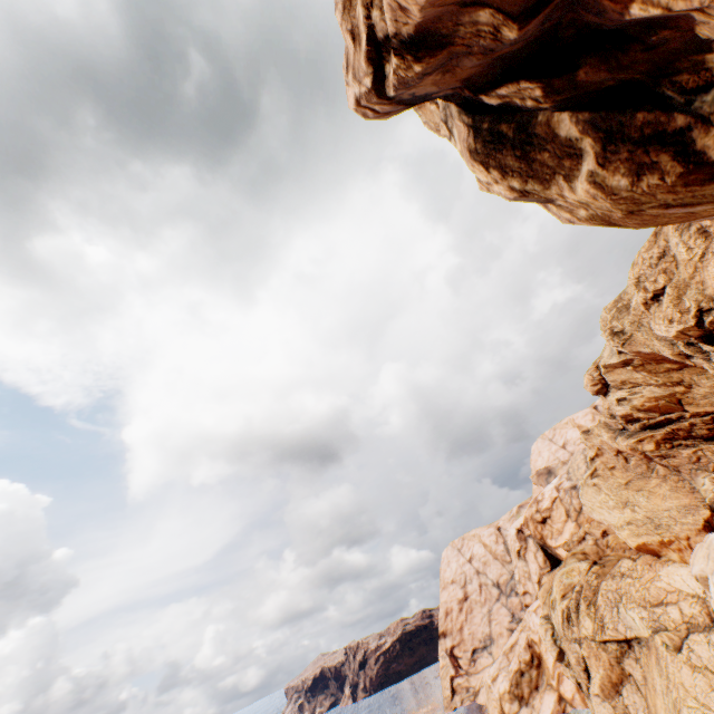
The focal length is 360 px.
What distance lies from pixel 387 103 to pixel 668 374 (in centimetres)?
3603

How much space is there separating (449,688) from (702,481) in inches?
2834

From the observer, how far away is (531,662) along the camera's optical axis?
189ft

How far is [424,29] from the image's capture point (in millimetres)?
5113

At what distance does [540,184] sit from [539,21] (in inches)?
130

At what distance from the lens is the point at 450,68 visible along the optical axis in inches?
228

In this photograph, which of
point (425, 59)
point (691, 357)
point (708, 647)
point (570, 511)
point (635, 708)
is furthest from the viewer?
point (570, 511)

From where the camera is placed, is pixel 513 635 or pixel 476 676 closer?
pixel 513 635

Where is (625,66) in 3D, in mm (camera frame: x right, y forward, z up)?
(3731, 4965, 4042)

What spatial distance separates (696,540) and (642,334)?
26.3 metres

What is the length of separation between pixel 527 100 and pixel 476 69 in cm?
101

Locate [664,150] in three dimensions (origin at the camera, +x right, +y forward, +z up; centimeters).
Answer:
(478, 555, 322)

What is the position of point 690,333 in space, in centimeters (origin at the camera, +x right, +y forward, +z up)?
(1816, 1947, 131)

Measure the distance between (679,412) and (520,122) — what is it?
126ft

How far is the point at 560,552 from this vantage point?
62.5m

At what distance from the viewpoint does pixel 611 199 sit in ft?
20.5

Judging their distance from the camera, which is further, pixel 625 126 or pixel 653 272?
pixel 653 272

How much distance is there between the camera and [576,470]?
6612 cm

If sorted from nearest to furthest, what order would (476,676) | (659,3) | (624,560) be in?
(659,3) < (624,560) < (476,676)

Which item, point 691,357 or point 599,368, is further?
point 599,368

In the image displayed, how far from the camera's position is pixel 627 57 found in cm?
482

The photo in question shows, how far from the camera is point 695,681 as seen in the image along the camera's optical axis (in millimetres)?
32188

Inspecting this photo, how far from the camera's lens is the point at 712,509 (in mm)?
34688
